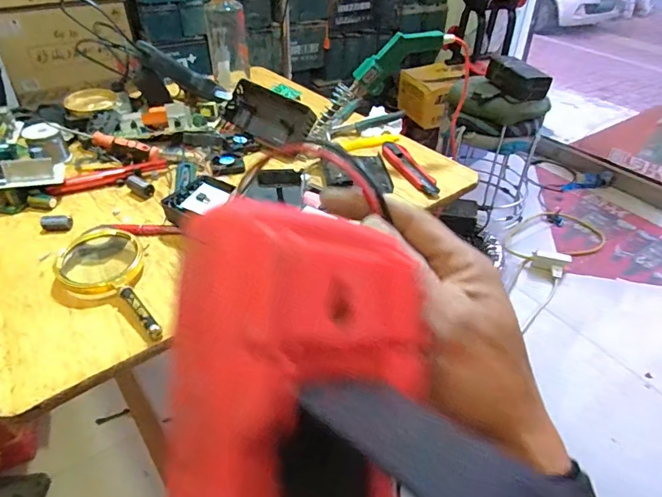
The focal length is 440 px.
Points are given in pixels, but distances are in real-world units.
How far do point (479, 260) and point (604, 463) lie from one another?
1137 millimetres

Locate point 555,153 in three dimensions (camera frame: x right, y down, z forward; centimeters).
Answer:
(88.3, -37.6, 174.3)

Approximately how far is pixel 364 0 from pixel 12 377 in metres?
1.637

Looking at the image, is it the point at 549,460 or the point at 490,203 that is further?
the point at 490,203

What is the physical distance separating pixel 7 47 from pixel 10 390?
123.2 cm

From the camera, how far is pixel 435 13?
1.725 metres

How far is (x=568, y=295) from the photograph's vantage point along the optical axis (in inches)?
48.79

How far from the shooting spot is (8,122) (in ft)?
2.222

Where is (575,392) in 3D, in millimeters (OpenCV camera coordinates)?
(637, 373, 1151)

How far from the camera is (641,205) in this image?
5.062 feet

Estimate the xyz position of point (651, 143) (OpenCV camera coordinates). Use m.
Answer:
(1.084, -0.356, 1.497)

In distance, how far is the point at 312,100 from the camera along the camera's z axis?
0.842 m

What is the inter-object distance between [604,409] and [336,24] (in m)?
1.461

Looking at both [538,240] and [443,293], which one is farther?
[538,240]

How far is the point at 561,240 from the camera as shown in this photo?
4.672ft

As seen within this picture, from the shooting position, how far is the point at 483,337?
0.203m

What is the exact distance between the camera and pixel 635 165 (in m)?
1.547

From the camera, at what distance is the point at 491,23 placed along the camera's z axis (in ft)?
5.188

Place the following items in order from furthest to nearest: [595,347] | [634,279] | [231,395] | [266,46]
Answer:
[266,46] → [634,279] → [595,347] → [231,395]

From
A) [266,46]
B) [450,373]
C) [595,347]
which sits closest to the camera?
[450,373]

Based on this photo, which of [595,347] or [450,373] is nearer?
[450,373]

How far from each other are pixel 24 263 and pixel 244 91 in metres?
0.432

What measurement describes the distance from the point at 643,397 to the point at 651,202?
0.816 meters
